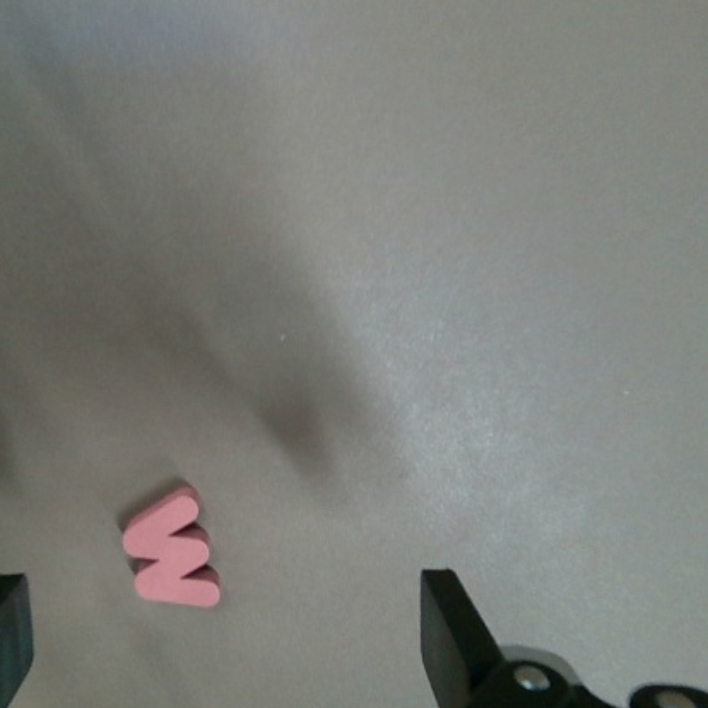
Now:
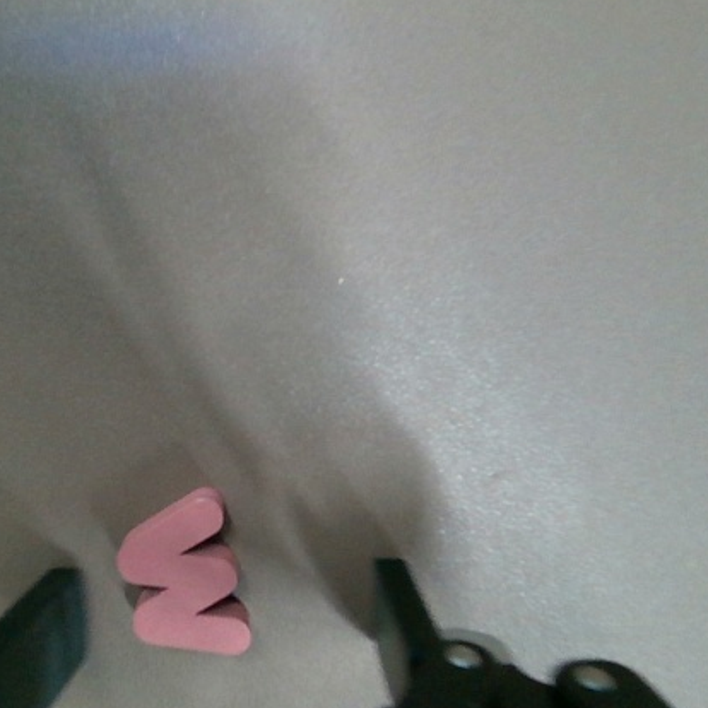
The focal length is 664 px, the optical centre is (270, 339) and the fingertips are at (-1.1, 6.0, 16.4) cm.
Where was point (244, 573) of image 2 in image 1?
[215, 548]
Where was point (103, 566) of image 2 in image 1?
[112, 545]
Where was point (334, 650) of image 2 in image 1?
[283, 602]
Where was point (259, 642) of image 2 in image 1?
[226, 597]
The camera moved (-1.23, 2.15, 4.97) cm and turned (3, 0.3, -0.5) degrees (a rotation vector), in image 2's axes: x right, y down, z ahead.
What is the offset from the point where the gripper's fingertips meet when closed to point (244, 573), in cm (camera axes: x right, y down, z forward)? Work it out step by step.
Match in image 1: (215, 548)
Lens distortion: small
Without the rotation = (215, 548) rotated by (-3, -0.3, 0.5) degrees = (208, 586)
Disparity in x = 208 − 244 = -36 px
Pixels from centre = 208 − 270 = -62 px
Depth = (focal length × move right − pixels from centre × move ahead) / disparity = (664 × (-1.23) − (-62) × 4.97) / (-36) = (-816.72 − (-308.14)) / (-36) = -508.58 / (-36) = 14.1 cm
Right of the camera = (x − centre x) × depth / focal length = (244 − 270) × 14.1 / 664 = -0.6 cm
Down from the camera = (y − centre y) × depth / focal length = (573 − 339) × 14.1 / 664 = 5.0 cm
From the fingertips = (right, down, depth) − fingertips = (-0.6, 5.0, 14.1) − (-1.1, 6.0, 16.4) = (0.5, -1.0, -2.3) cm
Would closing now pinch that exact spot? maybe
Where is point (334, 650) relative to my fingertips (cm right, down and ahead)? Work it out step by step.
Match in image 1: (283, 602)
Lens distortion: small
Without the rotation = (283, 602) rotated by (-3, -0.3, 0.5) degrees = (277, 643)
Disparity in x = 277 − 334 = -57 px
Pixels from centre = 277 − 270 = 7 px
Depth = (focal length × move right − pixels from centre × move ahead) / disparity = (664 × (-1.23) − 7 × 4.97) / (-57) = (-816.72 − 34.79) / (-57) = -851.51 / (-57) = 14.9 cm
Right of the camera = (x − centre x) × depth / focal length = (334 − 270) × 14.9 / 664 = 1.4 cm
Down from the camera = (y − centre y) × depth / focal length = (650 − 339) × 14.9 / 664 = 7.0 cm
From the fingertips = (right, down, depth) − fingertips = (1.4, 7.0, 14.9) − (-1.1, 6.0, 16.4) = (2.5, 1.0, -1.5) cm
Would closing now pinch that exact spot? maybe
